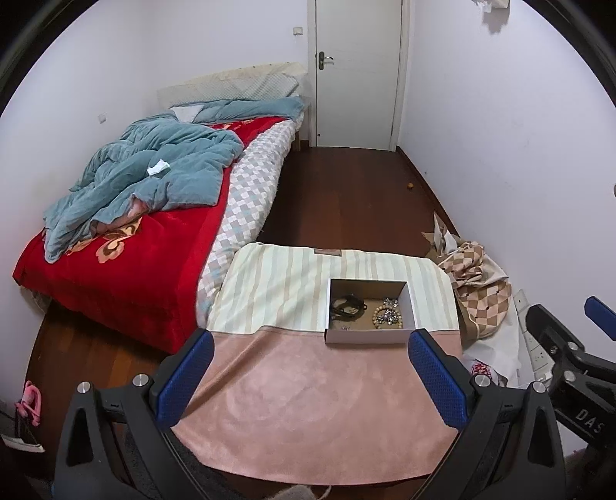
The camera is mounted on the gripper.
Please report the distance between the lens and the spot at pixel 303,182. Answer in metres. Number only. 1.74
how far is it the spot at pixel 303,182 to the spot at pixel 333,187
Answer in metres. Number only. 0.24
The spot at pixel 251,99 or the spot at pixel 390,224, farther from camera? spot at pixel 251,99
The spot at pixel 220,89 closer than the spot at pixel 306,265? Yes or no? no
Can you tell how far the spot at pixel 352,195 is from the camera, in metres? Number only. 1.62
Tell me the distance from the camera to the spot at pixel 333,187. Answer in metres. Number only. 1.70
